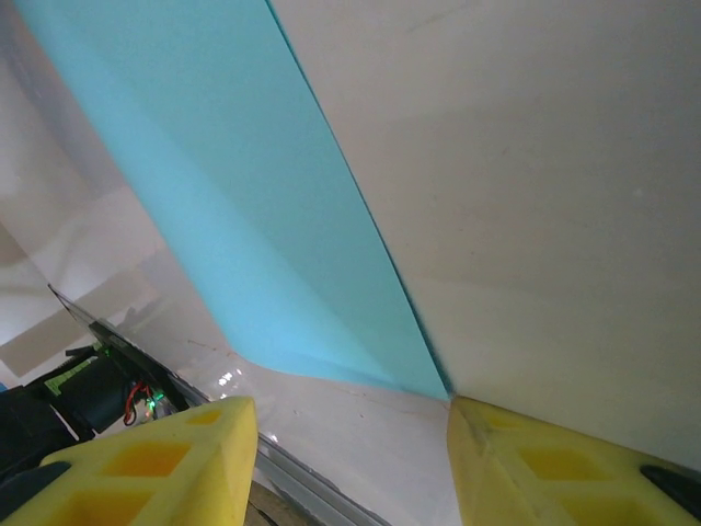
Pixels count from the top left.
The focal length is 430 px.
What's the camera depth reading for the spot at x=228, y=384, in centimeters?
22.5cm
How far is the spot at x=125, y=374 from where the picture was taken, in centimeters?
41.7cm
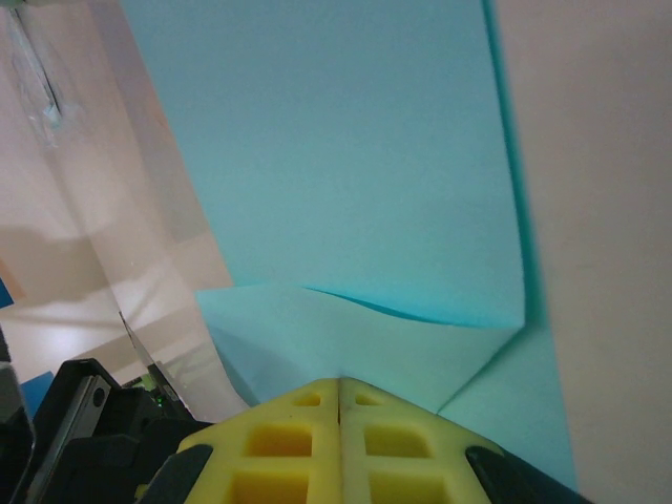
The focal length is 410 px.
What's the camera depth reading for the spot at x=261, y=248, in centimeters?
10.6cm
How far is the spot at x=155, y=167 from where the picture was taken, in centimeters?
16.0cm
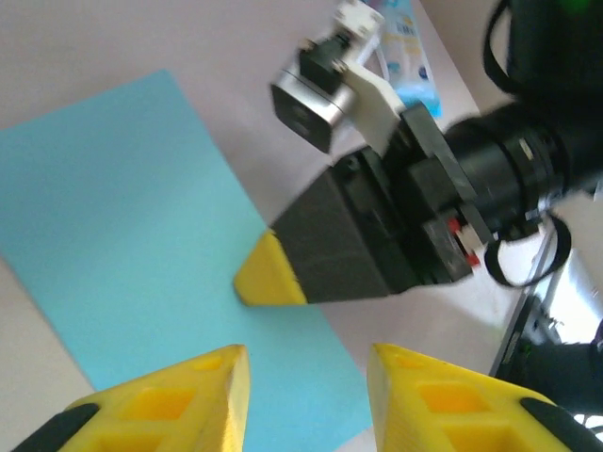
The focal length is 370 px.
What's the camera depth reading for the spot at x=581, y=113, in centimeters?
16.0cm
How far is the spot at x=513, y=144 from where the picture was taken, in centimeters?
15.8cm
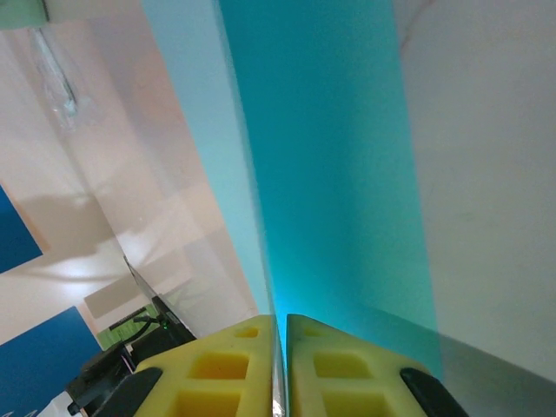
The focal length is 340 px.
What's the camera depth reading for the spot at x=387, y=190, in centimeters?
7.6cm
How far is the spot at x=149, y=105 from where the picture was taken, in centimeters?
17.7cm
